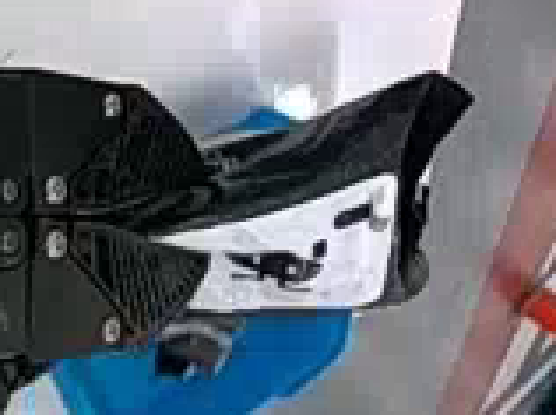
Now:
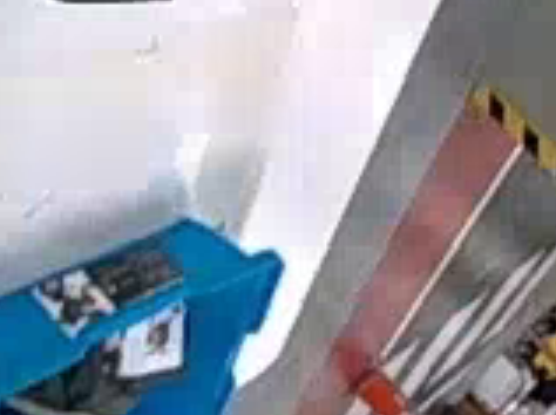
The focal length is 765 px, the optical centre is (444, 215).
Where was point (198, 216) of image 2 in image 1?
[276, 104]
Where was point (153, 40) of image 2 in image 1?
out of view
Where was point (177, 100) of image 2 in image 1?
out of view
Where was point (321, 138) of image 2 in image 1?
out of view
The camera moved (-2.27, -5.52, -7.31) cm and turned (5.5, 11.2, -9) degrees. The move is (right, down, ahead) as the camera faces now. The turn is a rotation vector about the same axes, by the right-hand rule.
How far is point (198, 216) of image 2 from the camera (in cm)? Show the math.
Same point in image 1: (276, 104)
Lens distortion: small
With the camera's turn undone = (276, 104) rotated by (-5.5, -11.2, 9) degrees = (129, 135)
Shift in y = 135 - 216 = -81 px
Pixels from centre = 135 - 215 = -80 px
Depth = (focal length · move down - pixels from centre · move ahead) / shift = (765 · (-5.52) - (-80) · (-7.31)) / (-81) = (-4222.8 - 584.8) / (-81) = -4807.6 / (-81) = 59.4 cm
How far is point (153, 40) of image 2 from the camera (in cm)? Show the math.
Same point in image 1: out of view, so can't triangulate
Depth by eye ≈ 41.4 cm
